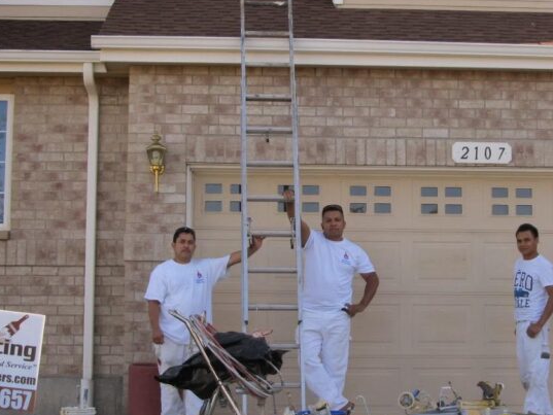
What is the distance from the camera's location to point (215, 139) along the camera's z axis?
9.88 metres

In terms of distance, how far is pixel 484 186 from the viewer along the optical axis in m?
10.1

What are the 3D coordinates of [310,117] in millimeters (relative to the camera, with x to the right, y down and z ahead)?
(321, -844, 9896)

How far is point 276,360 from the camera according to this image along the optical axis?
7063 millimetres

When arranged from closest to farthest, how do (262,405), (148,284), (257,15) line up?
(262,405) < (148,284) < (257,15)

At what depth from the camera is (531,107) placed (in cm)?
999

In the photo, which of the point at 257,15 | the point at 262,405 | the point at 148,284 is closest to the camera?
the point at 262,405

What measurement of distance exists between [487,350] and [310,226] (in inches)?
81.2

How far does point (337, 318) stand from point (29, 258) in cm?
364

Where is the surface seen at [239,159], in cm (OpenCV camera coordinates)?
(-34, -45, 982)

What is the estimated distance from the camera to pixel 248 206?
10.1m

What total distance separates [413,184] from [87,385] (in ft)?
12.0

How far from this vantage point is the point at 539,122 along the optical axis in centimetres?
997

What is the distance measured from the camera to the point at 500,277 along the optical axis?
9958 millimetres

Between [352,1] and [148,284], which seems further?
[352,1]

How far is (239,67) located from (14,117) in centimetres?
239

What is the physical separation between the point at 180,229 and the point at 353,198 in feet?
6.94

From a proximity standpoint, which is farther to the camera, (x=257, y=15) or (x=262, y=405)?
(x=257, y=15)

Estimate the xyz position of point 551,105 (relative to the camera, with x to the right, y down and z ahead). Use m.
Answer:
(2.66, -0.99, 9.99)

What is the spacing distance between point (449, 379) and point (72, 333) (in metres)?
3.66

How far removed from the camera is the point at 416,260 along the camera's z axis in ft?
32.7

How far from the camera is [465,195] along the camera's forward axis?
10.1 metres
